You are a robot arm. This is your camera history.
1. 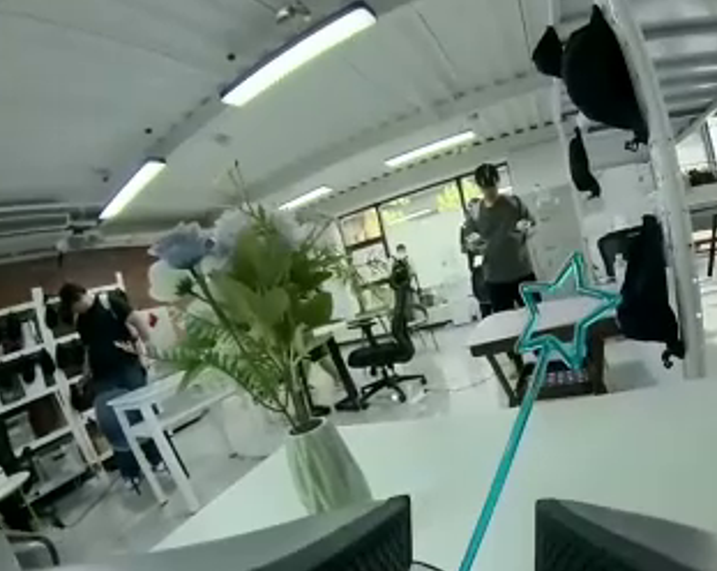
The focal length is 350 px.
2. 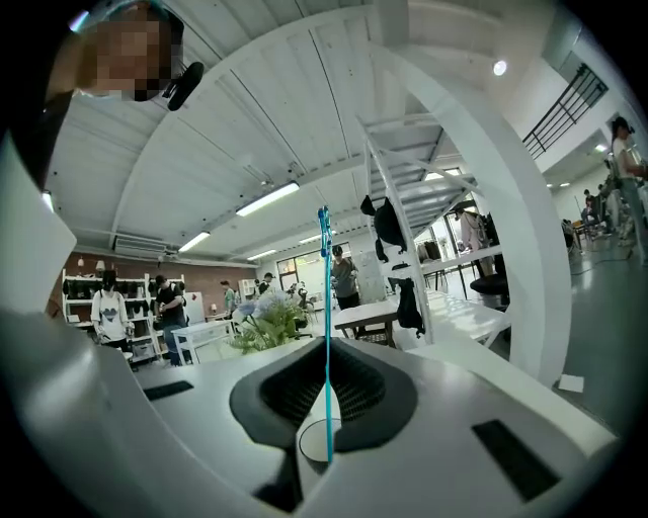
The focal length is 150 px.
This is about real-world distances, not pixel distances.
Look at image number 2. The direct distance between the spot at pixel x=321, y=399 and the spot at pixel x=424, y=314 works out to 1.8ft.
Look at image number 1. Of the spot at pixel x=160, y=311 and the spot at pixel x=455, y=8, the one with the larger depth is the spot at pixel x=160, y=311.
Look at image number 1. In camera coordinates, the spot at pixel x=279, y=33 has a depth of 8.3ft.
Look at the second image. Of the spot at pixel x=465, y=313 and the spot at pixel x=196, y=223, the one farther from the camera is the spot at pixel x=196, y=223.
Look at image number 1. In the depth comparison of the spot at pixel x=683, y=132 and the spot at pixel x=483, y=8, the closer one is the spot at pixel x=683, y=132.
